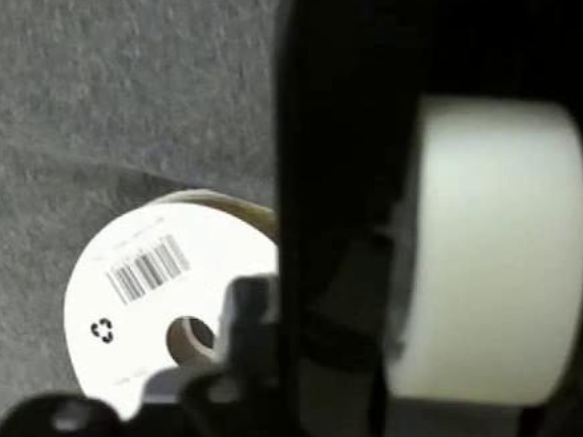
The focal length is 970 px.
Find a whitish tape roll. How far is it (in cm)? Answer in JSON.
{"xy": [496, 219], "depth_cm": 11.9}
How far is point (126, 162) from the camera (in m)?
0.35
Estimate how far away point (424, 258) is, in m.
0.12
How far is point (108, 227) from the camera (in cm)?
34.0
